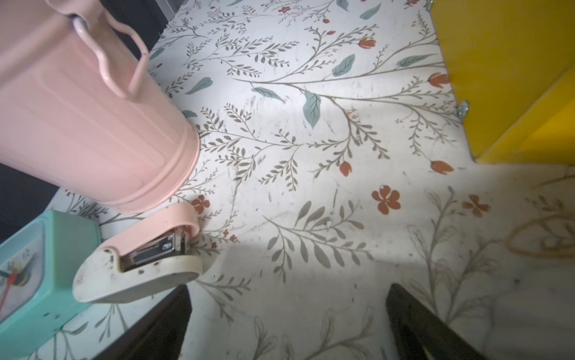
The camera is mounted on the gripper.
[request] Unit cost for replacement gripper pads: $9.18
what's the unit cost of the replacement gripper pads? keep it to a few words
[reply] $9.18 per unit
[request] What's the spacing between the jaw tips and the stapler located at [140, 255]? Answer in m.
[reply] ~0.088 metres.
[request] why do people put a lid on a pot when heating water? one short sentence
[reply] A lid traps heat so the water boils faster.
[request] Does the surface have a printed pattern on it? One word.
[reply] Yes
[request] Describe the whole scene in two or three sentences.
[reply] A white surface with a leafy floral print has a pink bucket-like container, a small cream and pink stapler and a teal box on the left. A yellow box-like object stands at the upper right. Two dark gripper fingers show blurrily at the bottom edge.
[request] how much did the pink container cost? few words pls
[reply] Can't tell from the photo.
